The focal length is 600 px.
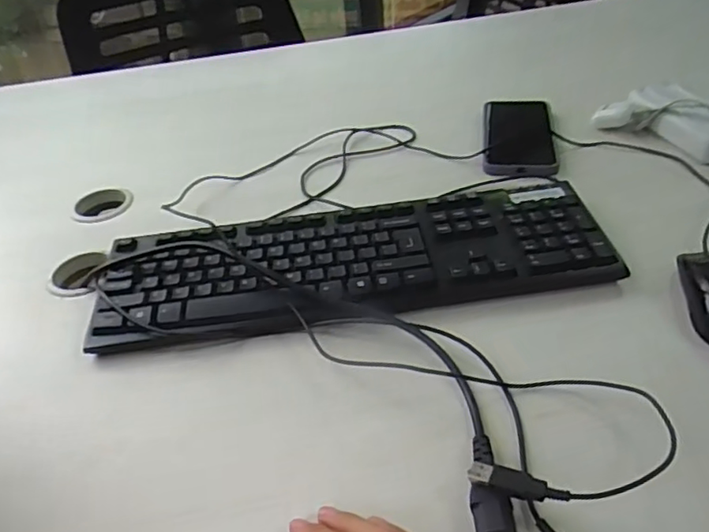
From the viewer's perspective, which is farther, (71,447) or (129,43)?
(129,43)

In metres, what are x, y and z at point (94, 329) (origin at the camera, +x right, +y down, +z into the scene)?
(-0.212, 0.052, 0.492)

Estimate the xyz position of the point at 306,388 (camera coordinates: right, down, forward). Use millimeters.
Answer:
(-36, 92, 449)

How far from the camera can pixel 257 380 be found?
0.46 metres

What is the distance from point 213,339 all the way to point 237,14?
84.3 cm

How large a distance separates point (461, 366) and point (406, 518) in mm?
123

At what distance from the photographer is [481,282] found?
0.50 meters

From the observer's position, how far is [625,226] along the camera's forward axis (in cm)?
56.3

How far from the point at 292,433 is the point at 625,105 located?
1.762ft

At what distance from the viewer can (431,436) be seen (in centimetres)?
40.9

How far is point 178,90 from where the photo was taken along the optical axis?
89.3cm

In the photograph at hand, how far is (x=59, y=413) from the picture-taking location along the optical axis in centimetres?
45.1

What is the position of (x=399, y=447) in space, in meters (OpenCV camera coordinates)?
(0.030, 0.122, 0.406)

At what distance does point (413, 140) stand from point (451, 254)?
24.8 cm

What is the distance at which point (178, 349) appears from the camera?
497 millimetres

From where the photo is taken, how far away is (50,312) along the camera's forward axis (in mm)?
543

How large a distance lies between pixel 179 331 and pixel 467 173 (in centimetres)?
35.0

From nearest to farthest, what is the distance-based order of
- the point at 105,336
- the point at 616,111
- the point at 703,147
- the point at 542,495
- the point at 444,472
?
the point at 542,495 → the point at 444,472 → the point at 105,336 → the point at 703,147 → the point at 616,111

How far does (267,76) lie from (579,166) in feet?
1.54

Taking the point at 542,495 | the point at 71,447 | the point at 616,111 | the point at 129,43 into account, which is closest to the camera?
the point at 542,495

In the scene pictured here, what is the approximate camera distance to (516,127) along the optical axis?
2.272ft

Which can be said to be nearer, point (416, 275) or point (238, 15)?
point (416, 275)

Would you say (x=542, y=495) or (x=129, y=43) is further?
(x=129, y=43)
